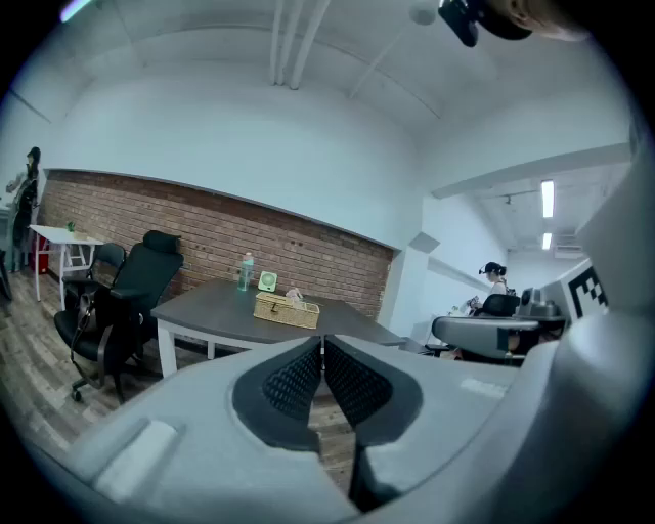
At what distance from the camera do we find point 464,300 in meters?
2.468

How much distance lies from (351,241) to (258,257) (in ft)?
2.986

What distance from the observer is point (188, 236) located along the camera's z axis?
1.046 meters

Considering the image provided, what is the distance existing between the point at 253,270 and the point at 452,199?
3.120 meters

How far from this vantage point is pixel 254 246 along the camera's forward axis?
125.0cm

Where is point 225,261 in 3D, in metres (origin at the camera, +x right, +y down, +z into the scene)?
(-0.858, 0.010, 1.169)

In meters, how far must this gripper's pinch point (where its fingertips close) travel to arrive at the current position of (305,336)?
0.604

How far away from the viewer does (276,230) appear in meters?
1.311

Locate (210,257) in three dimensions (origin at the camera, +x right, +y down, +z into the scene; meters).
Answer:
(-0.985, -0.024, 1.121)

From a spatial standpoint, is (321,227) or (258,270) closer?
(258,270)

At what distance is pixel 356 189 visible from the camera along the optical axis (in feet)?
4.635

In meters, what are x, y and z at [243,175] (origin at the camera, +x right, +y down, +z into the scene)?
(-0.675, -0.681, 1.059)

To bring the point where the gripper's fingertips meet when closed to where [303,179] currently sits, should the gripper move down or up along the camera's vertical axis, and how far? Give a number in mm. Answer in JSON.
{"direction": "up", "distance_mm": 748}

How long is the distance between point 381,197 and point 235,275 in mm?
1604

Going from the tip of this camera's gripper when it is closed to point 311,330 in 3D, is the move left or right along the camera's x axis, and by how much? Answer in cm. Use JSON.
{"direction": "left", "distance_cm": 8.4}

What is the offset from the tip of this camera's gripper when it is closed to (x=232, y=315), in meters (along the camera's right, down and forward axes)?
(-0.435, 0.198, 0.504)

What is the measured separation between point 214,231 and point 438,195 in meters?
2.420

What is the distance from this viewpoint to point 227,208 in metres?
1.154

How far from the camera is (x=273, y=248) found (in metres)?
1.307

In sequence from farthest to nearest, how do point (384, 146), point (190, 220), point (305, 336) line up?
point (384, 146), point (190, 220), point (305, 336)

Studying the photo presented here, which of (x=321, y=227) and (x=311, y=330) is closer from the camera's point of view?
(x=311, y=330)

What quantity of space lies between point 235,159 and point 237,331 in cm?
128.1

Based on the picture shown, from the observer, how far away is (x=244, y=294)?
960mm

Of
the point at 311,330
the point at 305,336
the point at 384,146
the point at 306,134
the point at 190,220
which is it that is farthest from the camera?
the point at 384,146

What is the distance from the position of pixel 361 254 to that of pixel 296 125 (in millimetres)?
1449

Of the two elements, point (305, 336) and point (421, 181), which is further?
point (421, 181)

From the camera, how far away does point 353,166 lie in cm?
139.6
